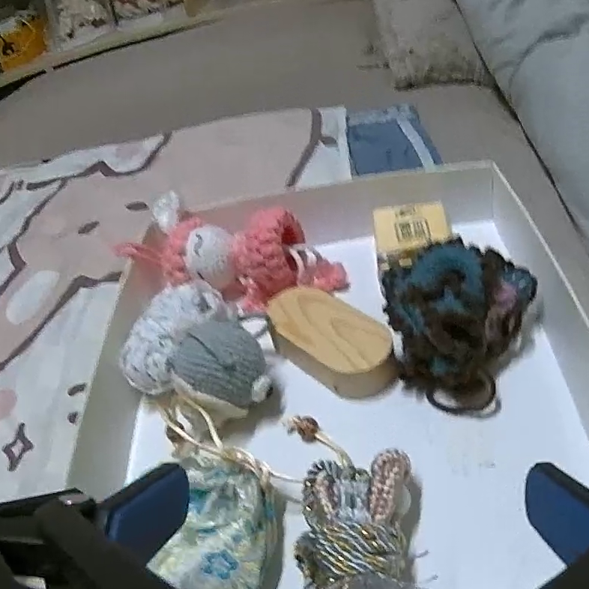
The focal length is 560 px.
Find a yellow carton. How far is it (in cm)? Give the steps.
Pixel: (410, 227)
Opposite edges: (375, 240), (450, 228)
Size in pixels = √((450 - 375)² + (240 - 228)²) = 76 px
Real size ≈ 5.2 cm
Depth = focal length · real size / size in pixels = 560 · 5.2 / 76 = 38.3 cm
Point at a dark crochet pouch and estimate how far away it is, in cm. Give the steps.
Pixel: (455, 306)
Opposite edges: (418, 392), (472, 244)
Size in pixels = √((472 - 418)² + (392 - 244)²) = 158 px
Real size ≈ 8.6 cm
Depth = focal length · real size / size in pixels = 560 · 8.6 / 158 = 30.5 cm
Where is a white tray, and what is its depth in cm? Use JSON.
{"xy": [560, 306], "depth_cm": 29.9}
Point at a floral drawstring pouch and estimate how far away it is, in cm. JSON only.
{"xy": [222, 538], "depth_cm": 22.3}
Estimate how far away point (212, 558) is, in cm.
21.8
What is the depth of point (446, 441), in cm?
28.0
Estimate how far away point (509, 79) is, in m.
0.53
